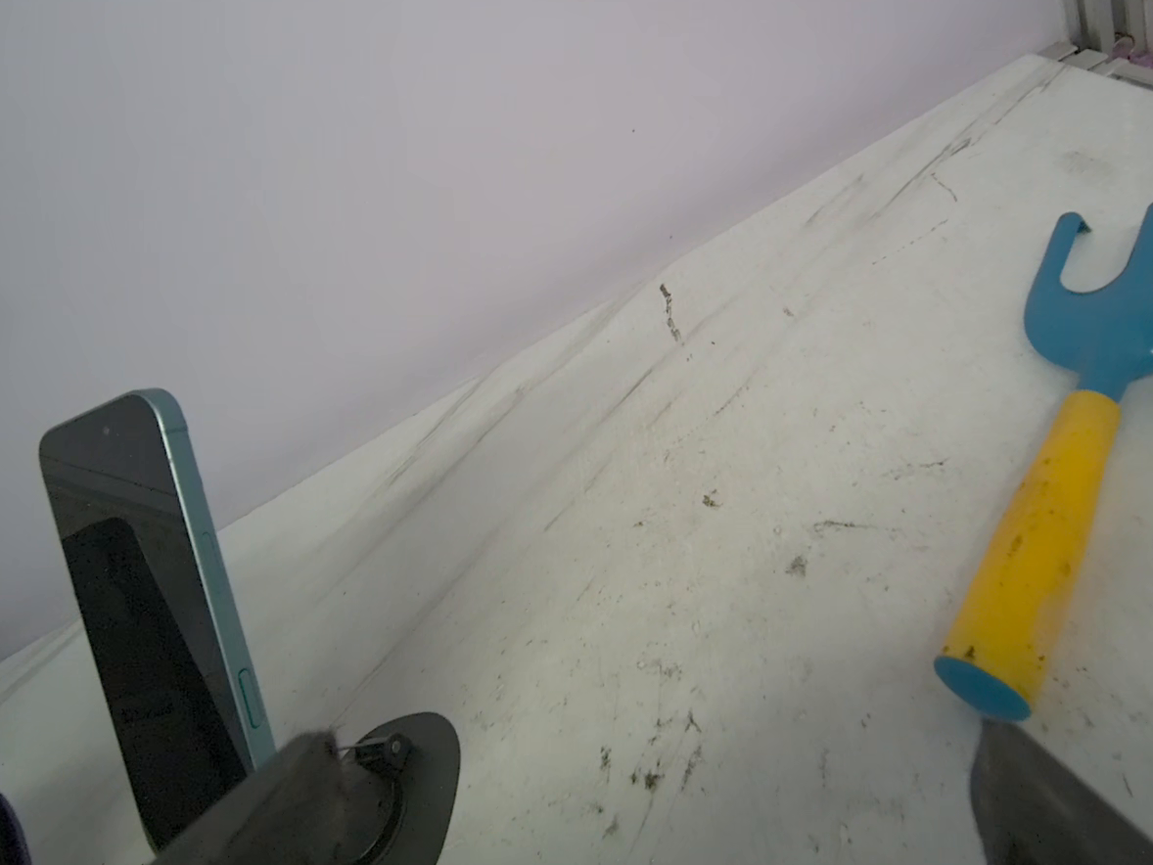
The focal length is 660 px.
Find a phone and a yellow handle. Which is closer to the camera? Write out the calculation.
Phone: at (125, 492), depth ≈ 21.1 cm
Yellow handle: at (993, 660), depth ≈ 17.4 cm
Depths: 17.4 < 21.1
Closer to the camera: yellow handle
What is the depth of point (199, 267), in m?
0.475
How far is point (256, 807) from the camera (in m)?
0.079
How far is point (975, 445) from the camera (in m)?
0.249
